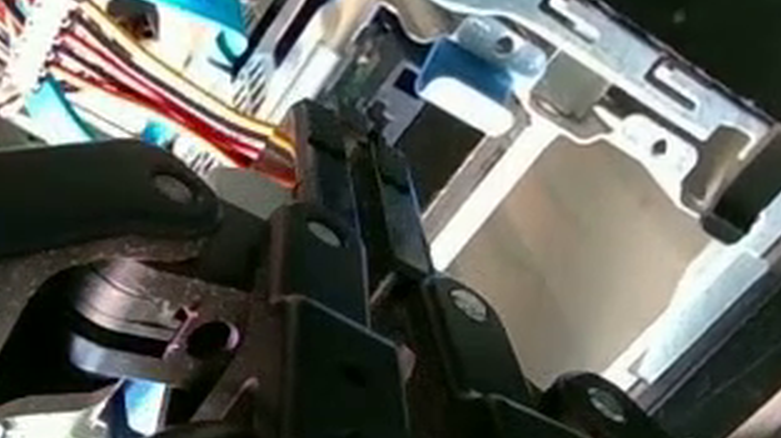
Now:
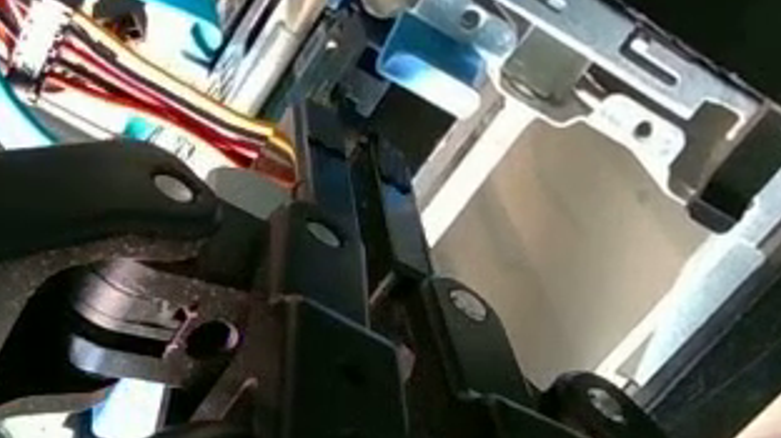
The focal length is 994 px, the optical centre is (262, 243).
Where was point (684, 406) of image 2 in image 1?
[691, 404]
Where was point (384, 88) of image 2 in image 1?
[418, 106]
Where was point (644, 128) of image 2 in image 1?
[660, 146]
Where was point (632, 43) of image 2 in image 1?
[656, 71]
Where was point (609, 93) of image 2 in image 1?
[629, 114]
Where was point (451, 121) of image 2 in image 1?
[480, 136]
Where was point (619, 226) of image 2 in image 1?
[621, 229]
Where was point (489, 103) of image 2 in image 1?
[516, 121]
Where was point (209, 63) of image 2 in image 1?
[232, 69]
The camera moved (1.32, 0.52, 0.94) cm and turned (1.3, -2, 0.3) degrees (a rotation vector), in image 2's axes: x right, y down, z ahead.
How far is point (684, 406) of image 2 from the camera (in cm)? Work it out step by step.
Same point in image 1: (691, 404)
Lens distortion: small
Without the rotation = (691, 404) rotated by (-1.3, 2, -0.3) degrees = (736, 428)
Disparity in x = 736 − 684 = 52 px
Pixels from centre = 736 − 262 = 474 px
Depth = (focal length × move right − pixels from centre × move ahead) ÷ disparity = (994 × 1.32 − 474 × 0.94) ÷ 52 = (1312.08 − 445.56) ÷ 52 = 866.52 ÷ 52 = 16.7 cm
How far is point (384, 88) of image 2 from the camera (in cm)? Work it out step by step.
Same point in image 1: (418, 106)
Lens distortion: small
Without the rotation = (418, 106) rotated by (-1.3, 2, -0.3) degrees = (453, 127)
Disparity in x = 453 − 384 = 69 px
Pixels from centre = 453 − 262 = 191 px
Depth = (focal length × move right − pixels from centre × move ahead) ÷ disparity = (994 × 1.32 − 191 × 0.94) ÷ 69 = (1312.08 − 179.54) ÷ 69 = 1132.54 ÷ 69 = 16.4 cm
